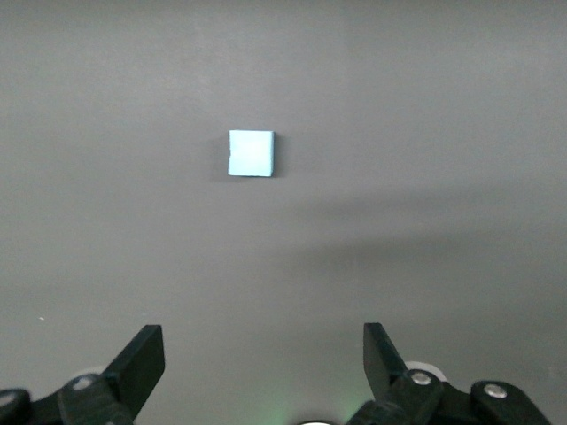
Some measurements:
Tell me if the small sky-blue foam-like cube would slide into a 48mm opening without touching the sides. Answer in JSON.
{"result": false}
camera to the small sky-blue foam-like cube distance pls
(Unit: mm) Answer in JSON.
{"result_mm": 501}
